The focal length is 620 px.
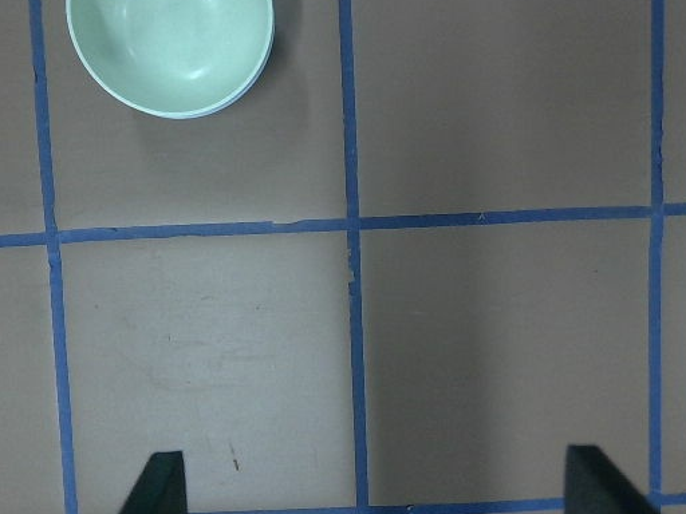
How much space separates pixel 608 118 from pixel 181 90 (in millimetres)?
333

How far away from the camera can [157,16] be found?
0.464 m

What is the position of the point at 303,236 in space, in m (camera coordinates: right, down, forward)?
(-0.032, -0.017, 0.496)

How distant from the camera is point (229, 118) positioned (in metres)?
0.486

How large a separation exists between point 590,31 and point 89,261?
1.428 feet

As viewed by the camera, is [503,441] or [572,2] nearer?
[572,2]

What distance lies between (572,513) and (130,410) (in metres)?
0.433

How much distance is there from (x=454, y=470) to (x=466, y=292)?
0.148 m

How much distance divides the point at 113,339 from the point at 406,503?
27.6 centimetres

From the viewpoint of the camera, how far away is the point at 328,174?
492mm

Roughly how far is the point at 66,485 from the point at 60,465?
17 mm

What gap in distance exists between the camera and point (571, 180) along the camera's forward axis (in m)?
0.496

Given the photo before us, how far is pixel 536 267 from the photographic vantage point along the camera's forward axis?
50.3cm

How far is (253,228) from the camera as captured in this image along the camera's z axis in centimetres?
49.5

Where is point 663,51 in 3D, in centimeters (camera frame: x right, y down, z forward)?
(24.9, -16.0, 48.6)

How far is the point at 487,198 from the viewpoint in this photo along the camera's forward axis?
49.6 cm

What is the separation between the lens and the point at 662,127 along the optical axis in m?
0.492

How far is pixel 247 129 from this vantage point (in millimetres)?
487

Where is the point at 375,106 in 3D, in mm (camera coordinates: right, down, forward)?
(26, -119, 487)
